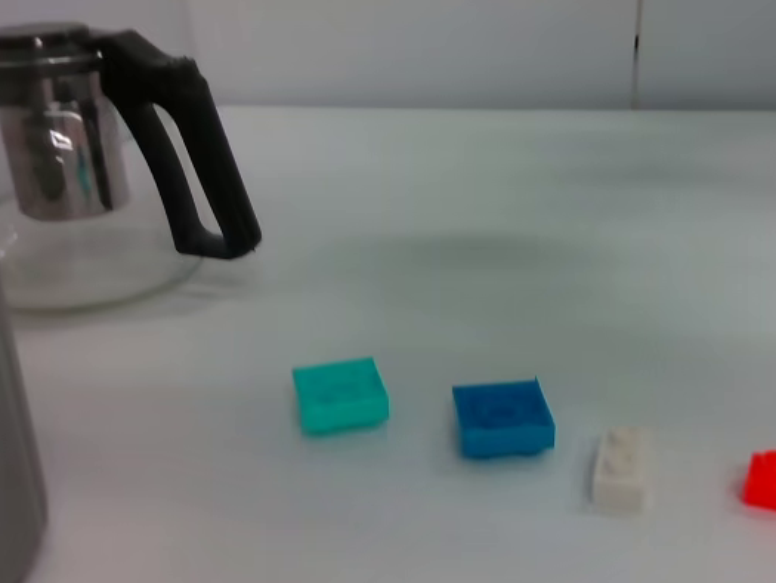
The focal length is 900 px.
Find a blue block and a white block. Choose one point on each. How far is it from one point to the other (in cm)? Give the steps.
Blue block: at (503, 418), depth ≈ 30.9 cm
White block: at (618, 469), depth ≈ 28.4 cm
Gap in the image plane ≈ 3.7 cm
Depth gap = 30.9 − 28.4 = 2.5 cm
Distance = √(gap in the image plane² + depth gap²) = √(3.7² + 2.5²) = 4.5 cm
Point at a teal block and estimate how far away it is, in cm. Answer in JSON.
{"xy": [340, 392], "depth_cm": 32.8}
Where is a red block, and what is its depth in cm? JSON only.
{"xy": [773, 480], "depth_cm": 27.7}
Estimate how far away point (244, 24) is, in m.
0.802
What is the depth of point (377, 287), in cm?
44.3
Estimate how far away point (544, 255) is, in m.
0.475
